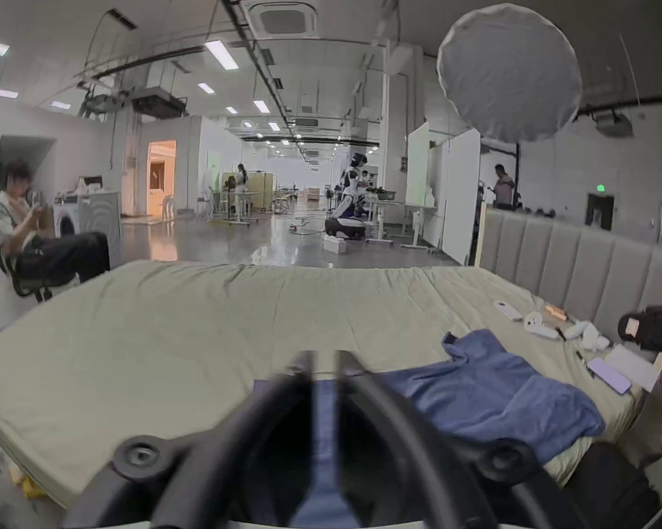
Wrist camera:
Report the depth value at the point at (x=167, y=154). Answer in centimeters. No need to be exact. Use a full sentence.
The distance between the lens and the point at (x=167, y=154) is 597 centimeters.
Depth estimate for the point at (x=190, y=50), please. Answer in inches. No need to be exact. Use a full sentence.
The point at (x=190, y=50) has a depth from the camera of 127 inches.
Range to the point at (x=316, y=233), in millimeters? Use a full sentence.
The estimated depth of the point at (x=316, y=233) from the camera is 4947 millimeters.
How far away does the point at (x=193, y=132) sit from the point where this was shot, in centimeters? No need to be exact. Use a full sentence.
The point at (x=193, y=132) has a depth from the camera of 581 centimeters.
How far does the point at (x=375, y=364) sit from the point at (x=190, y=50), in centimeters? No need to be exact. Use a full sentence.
The point at (x=375, y=364) lies at a distance from the point at (x=190, y=50) of about 583 centimeters.
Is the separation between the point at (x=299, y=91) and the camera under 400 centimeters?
no
